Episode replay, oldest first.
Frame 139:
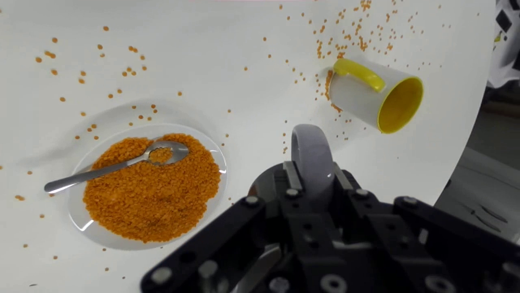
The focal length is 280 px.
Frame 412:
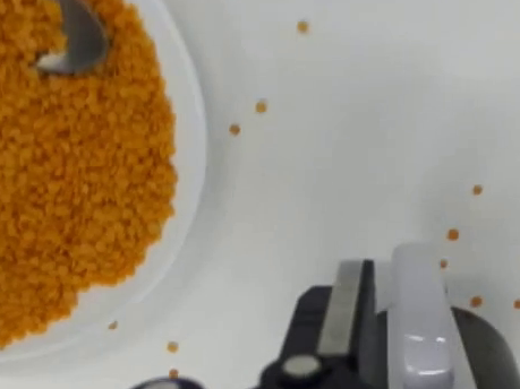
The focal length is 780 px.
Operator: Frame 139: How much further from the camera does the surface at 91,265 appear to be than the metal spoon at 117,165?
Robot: 6.2 cm
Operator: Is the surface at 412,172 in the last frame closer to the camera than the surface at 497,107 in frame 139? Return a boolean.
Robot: true
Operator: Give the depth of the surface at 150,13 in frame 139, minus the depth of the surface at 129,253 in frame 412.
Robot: -5.8 cm
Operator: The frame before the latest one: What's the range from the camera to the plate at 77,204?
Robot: 31.0 cm
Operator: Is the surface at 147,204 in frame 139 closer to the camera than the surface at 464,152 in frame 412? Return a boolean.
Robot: false
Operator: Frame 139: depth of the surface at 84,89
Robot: 27.0 cm
